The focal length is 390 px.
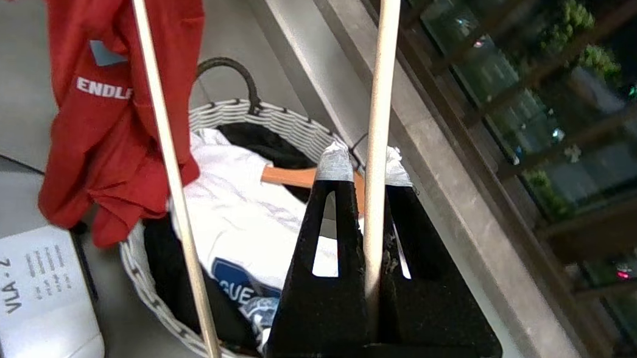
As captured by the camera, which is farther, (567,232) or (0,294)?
(567,232)

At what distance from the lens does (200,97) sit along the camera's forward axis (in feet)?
3.241

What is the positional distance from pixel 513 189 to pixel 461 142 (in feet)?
0.445

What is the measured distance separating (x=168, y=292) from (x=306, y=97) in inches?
27.99

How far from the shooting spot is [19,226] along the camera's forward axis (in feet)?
1.537

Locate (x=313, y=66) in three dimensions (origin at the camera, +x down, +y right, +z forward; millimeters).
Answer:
(-290, -12, 1007)

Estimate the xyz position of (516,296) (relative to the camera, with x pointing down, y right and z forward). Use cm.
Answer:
(21.8, 36.5, 71.9)

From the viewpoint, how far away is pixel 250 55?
1.101 metres

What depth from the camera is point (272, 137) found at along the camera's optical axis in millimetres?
627

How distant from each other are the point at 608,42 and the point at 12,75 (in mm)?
1117

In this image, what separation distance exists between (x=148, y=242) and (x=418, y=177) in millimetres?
519

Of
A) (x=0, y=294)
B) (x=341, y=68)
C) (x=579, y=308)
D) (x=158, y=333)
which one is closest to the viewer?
(x=0, y=294)

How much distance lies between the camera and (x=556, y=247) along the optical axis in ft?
2.393

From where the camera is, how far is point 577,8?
591 millimetres

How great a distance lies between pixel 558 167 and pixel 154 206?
26.39 inches

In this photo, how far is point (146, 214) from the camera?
1.478 feet

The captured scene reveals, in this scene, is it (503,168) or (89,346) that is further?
(503,168)

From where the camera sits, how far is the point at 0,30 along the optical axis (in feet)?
2.863

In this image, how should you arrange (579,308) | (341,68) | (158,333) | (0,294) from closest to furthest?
1. (0,294)
2. (158,333)
3. (579,308)
4. (341,68)

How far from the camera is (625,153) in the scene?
61.0cm

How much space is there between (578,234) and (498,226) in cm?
13.5

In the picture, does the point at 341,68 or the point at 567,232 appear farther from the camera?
the point at 341,68

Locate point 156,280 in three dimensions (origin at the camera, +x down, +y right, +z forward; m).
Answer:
(0.125, -0.199, 0.488)
